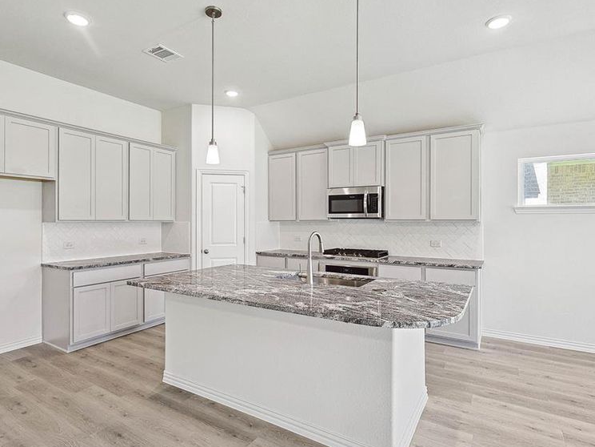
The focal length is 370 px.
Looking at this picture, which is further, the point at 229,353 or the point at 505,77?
the point at 505,77

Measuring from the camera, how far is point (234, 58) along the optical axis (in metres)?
3.59

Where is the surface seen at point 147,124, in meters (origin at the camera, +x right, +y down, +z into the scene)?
(-2.12, -1.39, 5.06)

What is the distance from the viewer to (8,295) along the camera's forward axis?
360 centimetres

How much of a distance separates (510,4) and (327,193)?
282cm

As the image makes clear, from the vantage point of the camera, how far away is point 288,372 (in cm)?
235

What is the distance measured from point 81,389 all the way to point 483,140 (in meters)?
4.77

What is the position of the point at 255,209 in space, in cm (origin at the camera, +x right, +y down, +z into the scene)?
(-62, -20, 531)

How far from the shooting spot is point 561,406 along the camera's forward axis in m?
2.75

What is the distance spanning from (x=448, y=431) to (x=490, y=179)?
298cm

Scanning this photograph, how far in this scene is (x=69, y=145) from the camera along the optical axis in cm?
381

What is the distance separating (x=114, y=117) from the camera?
463 centimetres

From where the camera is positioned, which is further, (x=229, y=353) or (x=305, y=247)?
(x=305, y=247)

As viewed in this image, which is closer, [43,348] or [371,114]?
[43,348]

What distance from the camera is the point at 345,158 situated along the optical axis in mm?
4847

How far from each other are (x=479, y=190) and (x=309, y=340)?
9.28ft

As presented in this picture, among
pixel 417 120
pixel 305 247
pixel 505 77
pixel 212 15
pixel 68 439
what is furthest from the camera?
pixel 305 247

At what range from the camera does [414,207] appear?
4426 mm

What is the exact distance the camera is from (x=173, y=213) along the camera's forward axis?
5006 millimetres

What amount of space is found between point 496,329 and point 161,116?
17.1 feet

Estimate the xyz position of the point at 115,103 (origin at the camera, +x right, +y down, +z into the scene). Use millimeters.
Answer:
(-2354, -1544, 4632)

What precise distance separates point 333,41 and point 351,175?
189 cm

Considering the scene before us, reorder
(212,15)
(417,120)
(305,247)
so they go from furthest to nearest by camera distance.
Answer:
(305,247)
(417,120)
(212,15)
